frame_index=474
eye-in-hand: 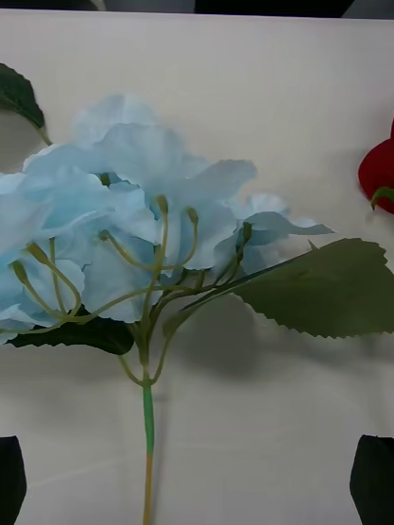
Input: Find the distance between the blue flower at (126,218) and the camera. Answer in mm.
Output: About 146 millimetres.
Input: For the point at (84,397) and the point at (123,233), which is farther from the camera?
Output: The point at (84,397).
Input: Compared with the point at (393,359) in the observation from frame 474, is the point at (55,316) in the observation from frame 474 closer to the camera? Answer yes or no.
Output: Yes.
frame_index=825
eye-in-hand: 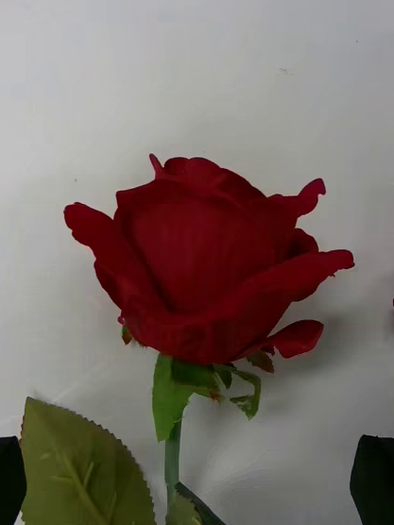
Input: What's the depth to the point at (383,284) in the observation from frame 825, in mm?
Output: About 163 millimetres.
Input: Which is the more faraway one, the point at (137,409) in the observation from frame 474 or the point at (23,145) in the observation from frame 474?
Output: The point at (23,145) in the observation from frame 474.
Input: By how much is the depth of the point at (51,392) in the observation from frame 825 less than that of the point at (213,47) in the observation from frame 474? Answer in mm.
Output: 108 millimetres.
